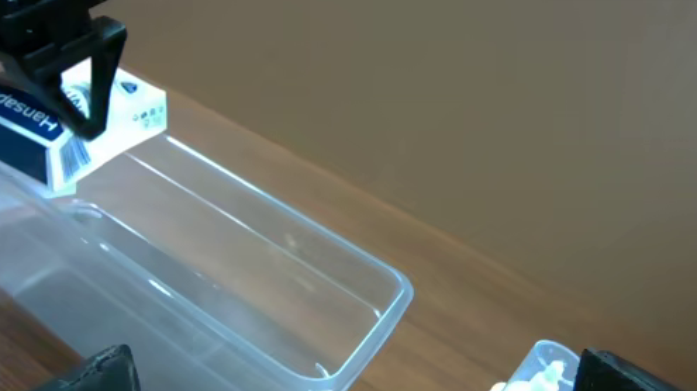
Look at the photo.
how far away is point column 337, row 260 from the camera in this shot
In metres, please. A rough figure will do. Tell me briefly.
0.33 metres or so.
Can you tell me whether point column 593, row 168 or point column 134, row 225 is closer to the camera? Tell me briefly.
Point column 134, row 225.
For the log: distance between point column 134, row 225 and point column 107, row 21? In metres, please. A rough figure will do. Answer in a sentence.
The distance is about 0.20 metres.
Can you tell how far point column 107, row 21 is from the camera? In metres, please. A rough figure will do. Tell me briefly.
Roughly 0.27 metres.
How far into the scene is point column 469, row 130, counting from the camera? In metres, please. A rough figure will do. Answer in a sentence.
It's about 0.58 metres away.
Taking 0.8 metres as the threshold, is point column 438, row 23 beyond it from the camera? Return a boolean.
False
